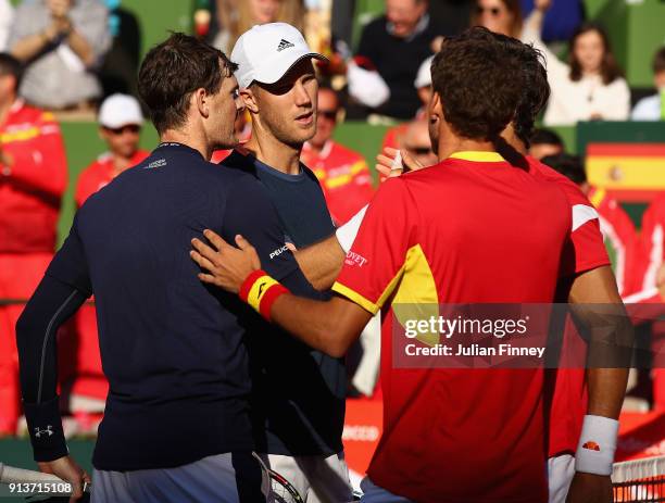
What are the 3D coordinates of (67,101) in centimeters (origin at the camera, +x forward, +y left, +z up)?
(2008, 223, 126)

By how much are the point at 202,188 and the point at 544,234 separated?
1082 mm

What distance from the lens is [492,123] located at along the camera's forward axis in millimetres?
6648

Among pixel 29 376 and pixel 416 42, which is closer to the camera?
pixel 29 376

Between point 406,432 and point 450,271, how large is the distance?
49 centimetres

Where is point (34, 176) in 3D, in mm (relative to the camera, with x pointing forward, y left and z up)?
(17219, 2156, 542)

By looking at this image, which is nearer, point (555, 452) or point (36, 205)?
point (555, 452)

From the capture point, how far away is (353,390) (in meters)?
15.3

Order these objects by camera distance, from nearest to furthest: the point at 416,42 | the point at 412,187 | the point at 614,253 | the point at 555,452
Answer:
the point at 412,187 < the point at 555,452 < the point at 614,253 < the point at 416,42

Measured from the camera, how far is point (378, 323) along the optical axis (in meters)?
15.2

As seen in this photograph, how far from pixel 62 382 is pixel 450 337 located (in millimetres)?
9161

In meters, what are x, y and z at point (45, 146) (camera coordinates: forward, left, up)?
(17.33, 2.09, 0.77)

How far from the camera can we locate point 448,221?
644cm

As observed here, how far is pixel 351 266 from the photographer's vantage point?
654 centimetres

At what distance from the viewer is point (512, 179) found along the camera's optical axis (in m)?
6.75

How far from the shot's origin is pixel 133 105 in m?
17.2

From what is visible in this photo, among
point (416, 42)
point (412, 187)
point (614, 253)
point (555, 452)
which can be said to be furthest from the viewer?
point (416, 42)

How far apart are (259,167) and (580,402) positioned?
189cm

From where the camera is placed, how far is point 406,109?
18.8 metres

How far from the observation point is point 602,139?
17203 mm

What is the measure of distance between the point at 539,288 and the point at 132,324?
1237 mm

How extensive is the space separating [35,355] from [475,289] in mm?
1632

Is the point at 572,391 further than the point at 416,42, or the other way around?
the point at 416,42
